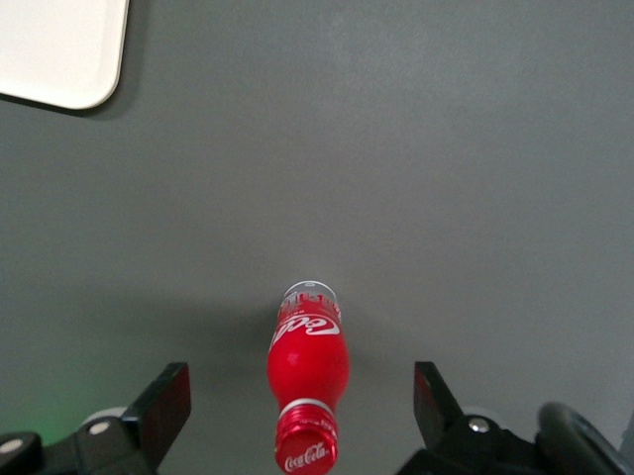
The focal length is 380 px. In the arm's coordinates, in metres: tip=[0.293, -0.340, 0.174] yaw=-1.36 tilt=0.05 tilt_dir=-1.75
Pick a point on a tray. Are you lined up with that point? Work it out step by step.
Tray: pixel (60, 49)
Where the gripper would land: (301, 268)
Gap right in the picture ≈ -0.183 m
Gap up in the picture ≈ 0.181 m
Picture right, in the arm's axes = (cos(yaw), sin(yaw)) = (cos(-1.36), sin(-1.36)) = (0.209, -0.978)
Picture up, in the arm's axes = (-sin(yaw), cos(yaw)) = (0.978, 0.209)
Move = gap right × picture right + gap up × picture up = -0.183 × (0.209, -0.978) + 0.181 × (0.978, 0.209) = (0.139, 0.217) m
New position = tip + move = (0.293, -0.340) + (0.139, 0.217) = (0.432, -0.123) m
Length of the move = √(0.139² + 0.217²) = 0.258 m
Lined up (within 0.02 m)? 0.258 ≥ 0.02, so no
